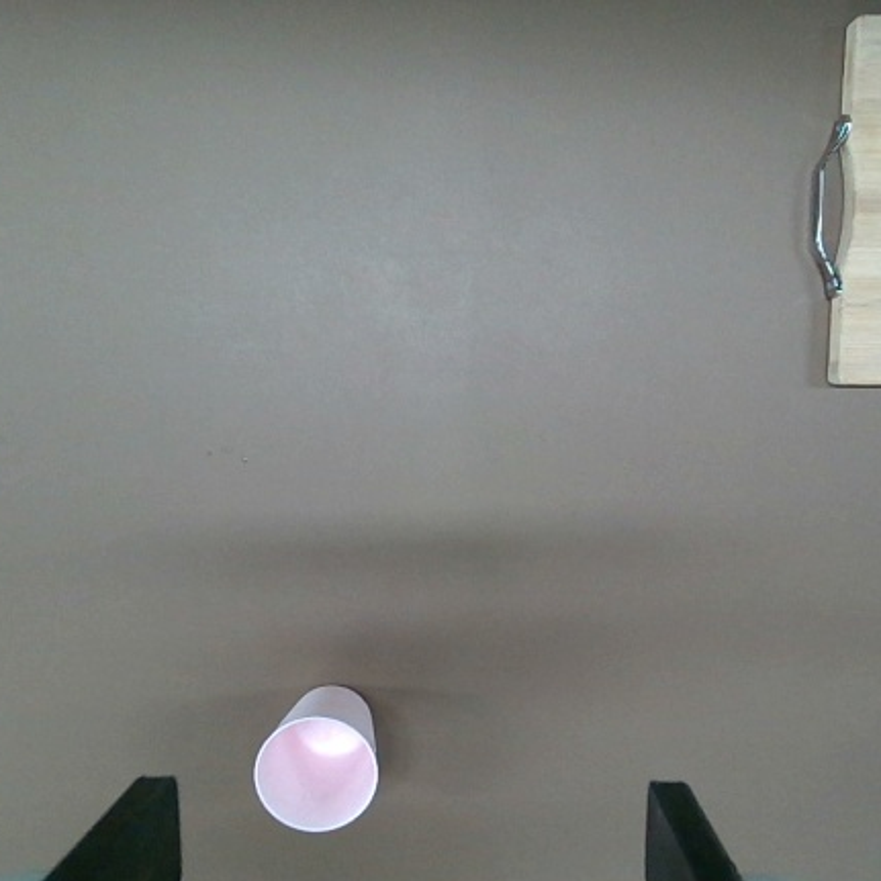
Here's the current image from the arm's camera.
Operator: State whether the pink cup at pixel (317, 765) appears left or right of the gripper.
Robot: left
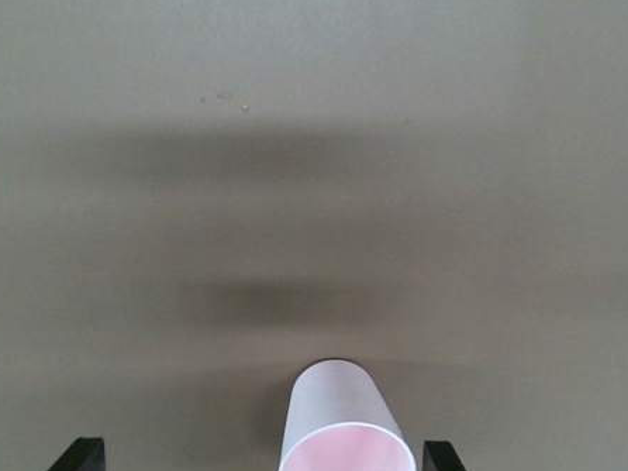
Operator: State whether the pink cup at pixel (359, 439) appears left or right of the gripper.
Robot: right
